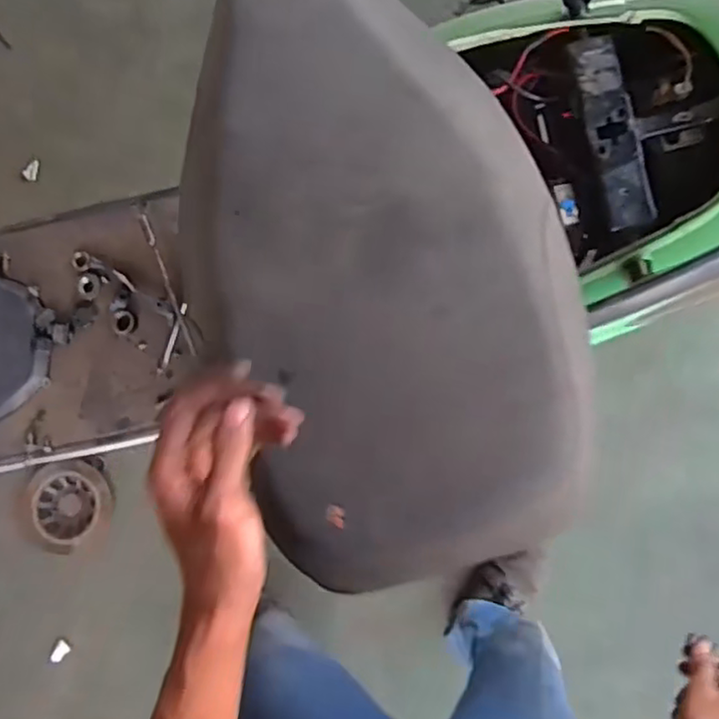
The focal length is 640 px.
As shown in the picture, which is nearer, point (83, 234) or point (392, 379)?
point (392, 379)

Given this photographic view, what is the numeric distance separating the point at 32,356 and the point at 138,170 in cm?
85.8

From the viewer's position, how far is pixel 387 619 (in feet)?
4.80

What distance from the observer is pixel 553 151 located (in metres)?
0.82

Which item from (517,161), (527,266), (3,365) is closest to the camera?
(527,266)

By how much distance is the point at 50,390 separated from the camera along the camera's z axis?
1146mm

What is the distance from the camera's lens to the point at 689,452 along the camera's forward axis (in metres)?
1.31

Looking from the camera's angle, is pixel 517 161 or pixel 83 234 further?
pixel 83 234

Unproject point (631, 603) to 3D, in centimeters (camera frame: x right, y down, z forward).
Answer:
(55.2, 49.4, 128.8)

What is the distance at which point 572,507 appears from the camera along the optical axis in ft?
1.44

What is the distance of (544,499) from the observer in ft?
1.40

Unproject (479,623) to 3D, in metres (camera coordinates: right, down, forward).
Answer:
(0.194, 0.425, 1.031)

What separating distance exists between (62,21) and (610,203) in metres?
1.61

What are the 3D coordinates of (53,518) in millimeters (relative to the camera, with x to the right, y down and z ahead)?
(-725, 379, 1550)

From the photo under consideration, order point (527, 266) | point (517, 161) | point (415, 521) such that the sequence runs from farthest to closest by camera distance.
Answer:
point (517, 161) > point (527, 266) > point (415, 521)

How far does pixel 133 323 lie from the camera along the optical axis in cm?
110.4

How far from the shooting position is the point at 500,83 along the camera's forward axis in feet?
2.49

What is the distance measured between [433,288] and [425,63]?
0.24 m

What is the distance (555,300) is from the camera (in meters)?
0.48

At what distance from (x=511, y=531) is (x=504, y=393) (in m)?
0.09

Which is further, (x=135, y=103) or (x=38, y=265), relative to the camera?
(x=135, y=103)

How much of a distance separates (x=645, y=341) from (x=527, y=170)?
2.915 ft

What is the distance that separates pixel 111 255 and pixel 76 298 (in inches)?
3.77
